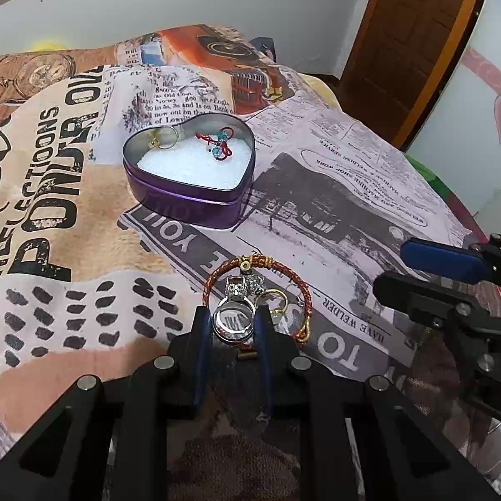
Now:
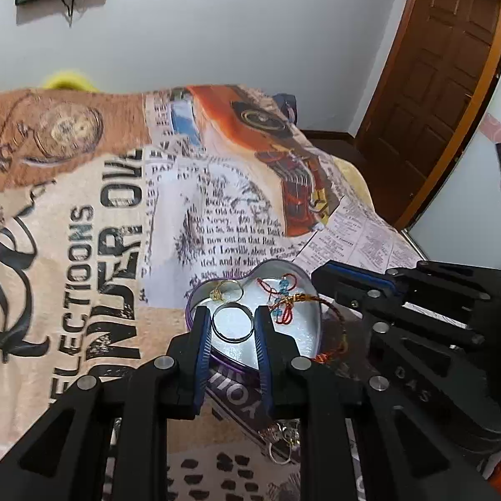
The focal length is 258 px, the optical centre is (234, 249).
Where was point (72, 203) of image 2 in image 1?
[42, 109]
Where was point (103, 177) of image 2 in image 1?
[68, 86]
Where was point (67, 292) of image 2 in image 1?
[30, 169]
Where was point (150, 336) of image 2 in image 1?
[92, 182]
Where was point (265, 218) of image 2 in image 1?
[212, 98]
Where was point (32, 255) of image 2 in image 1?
[6, 151]
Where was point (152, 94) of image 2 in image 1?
[124, 42]
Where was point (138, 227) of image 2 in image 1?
[95, 113]
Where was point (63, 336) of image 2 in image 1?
[21, 200]
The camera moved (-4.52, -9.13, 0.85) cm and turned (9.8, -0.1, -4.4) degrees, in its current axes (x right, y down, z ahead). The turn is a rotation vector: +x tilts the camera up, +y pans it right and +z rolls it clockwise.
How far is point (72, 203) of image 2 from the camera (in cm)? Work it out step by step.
Match in image 1: (42, 109)
Lens distortion: too large to triangulate
Depth by eye ≈ 20.6 cm
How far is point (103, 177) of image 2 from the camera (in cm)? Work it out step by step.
Match in image 1: (68, 86)
Lens distortion: too large to triangulate
Depth by eye ≈ 22.5 cm
